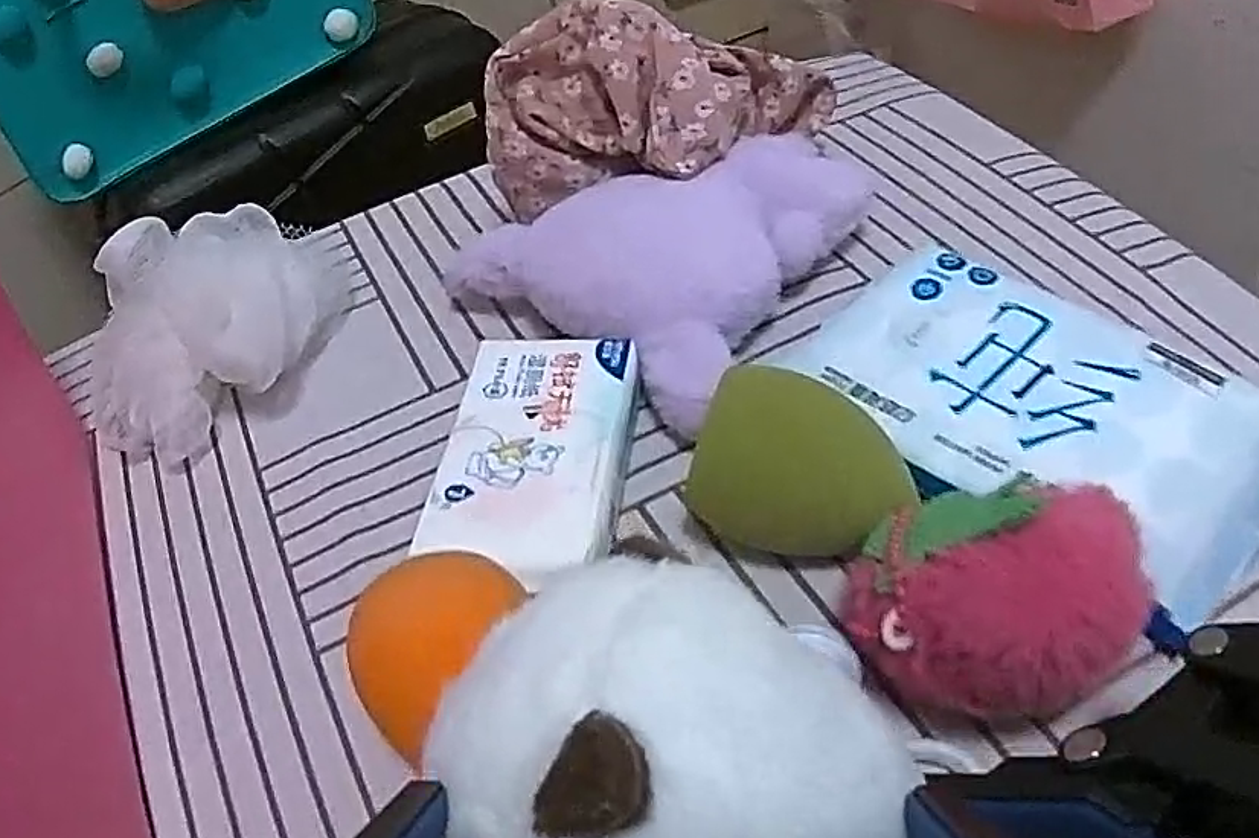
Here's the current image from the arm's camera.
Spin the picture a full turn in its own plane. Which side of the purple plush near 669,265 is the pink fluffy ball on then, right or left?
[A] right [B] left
A
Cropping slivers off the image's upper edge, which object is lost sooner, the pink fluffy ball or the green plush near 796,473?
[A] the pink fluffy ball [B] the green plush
B
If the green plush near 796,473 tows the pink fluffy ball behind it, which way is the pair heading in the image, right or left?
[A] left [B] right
A
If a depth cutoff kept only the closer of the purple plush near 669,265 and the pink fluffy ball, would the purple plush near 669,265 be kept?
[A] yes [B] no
B
